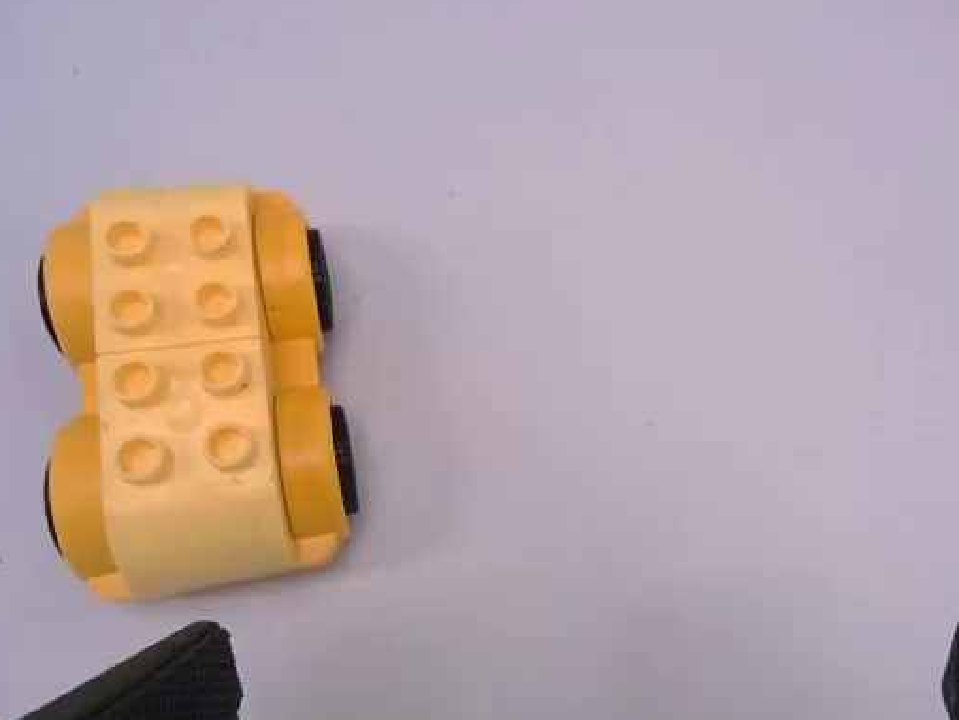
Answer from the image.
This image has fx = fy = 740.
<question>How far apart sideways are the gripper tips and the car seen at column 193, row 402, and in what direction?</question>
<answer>left by 0.081 m</answer>
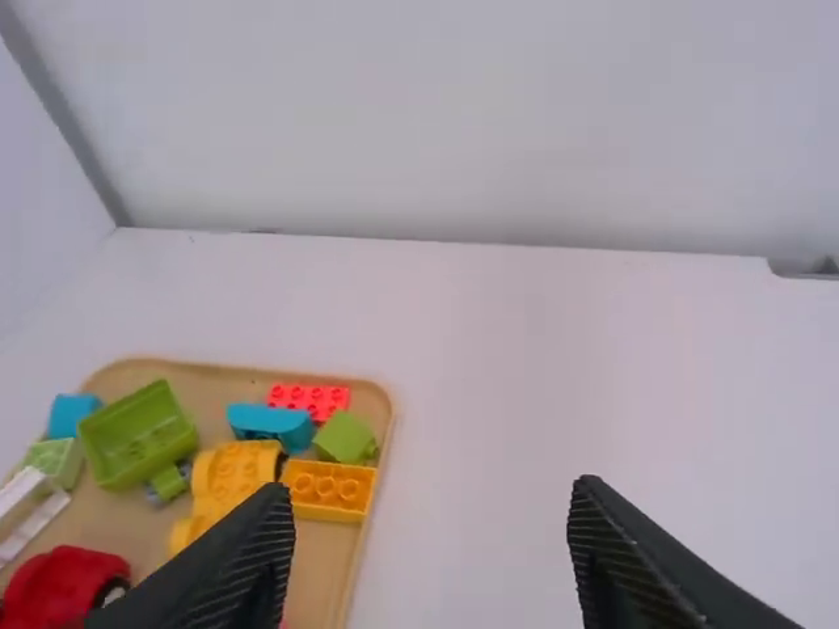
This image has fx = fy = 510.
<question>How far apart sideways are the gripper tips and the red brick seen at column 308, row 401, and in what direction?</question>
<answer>left by 0.096 m</answer>
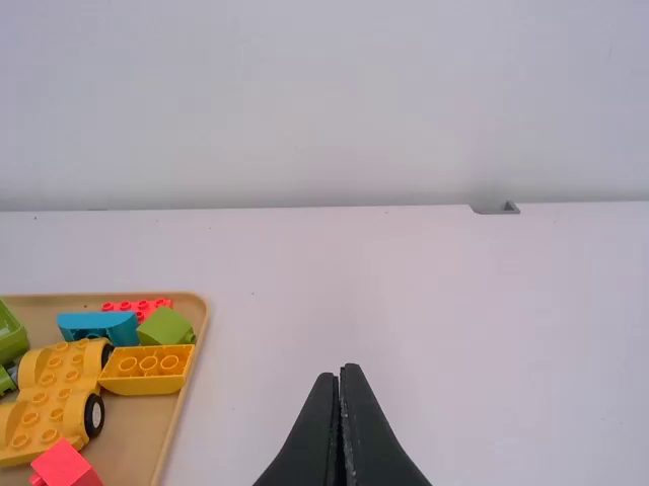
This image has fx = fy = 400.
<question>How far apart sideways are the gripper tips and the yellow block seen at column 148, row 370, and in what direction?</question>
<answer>left by 0.139 m</answer>
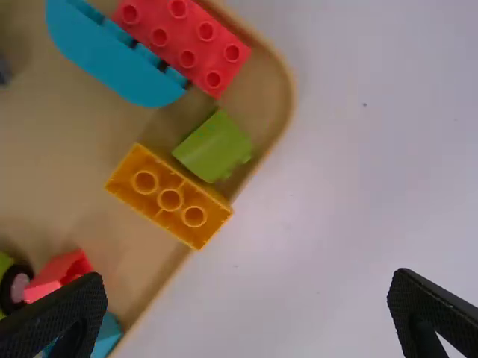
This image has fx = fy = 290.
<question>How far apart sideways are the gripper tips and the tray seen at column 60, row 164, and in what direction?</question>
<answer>left by 0.109 m</answer>
